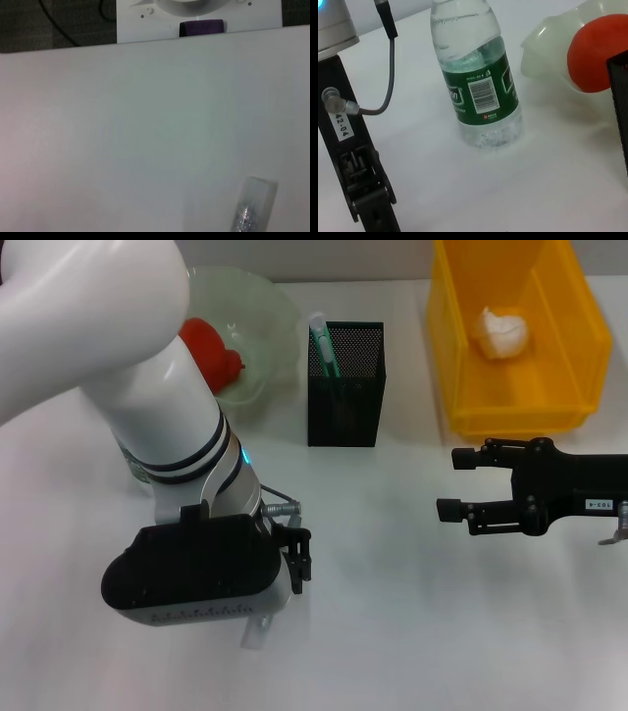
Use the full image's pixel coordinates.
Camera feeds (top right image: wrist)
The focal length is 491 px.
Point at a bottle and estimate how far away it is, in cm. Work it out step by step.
Pixel: (473, 66)
Opposite edges: (438, 58), (503, 40)
Size in the image = √((503 − 438)² + (58 − 40)²) = 67 px
Physical size ≈ 5.8 cm
Depth = focal length × physical size / size in the image = 491 × 5.8 / 67 = 42.5 cm
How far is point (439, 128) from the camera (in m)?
0.504
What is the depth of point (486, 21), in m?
0.409
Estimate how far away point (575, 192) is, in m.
0.365
